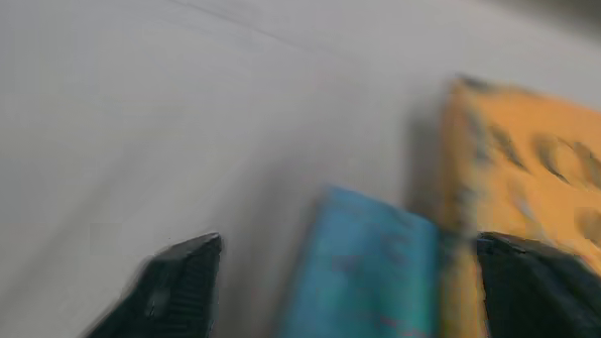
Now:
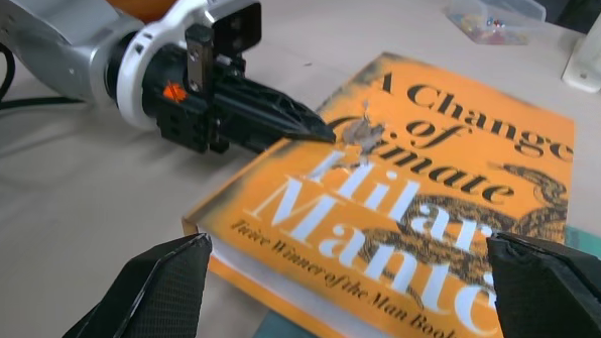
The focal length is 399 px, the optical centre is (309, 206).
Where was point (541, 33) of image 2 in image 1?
out of view
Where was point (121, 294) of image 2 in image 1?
on the gripper
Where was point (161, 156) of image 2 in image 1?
out of view
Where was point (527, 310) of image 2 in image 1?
on the gripper
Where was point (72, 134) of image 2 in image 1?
out of view
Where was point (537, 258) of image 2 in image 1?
on the gripper
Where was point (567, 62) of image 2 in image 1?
out of view
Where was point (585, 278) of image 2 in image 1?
on the gripper
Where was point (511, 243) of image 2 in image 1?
on the gripper
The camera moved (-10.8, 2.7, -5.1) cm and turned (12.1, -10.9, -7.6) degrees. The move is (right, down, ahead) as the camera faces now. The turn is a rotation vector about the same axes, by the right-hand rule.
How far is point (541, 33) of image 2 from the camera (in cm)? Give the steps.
Same point in image 1: out of view, so can't triangulate
Depth ≈ 63.7 cm
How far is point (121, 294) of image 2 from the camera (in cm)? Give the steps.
Same point in image 1: it moves with the camera, so can't triangulate
Depth ≈ 7.0 cm
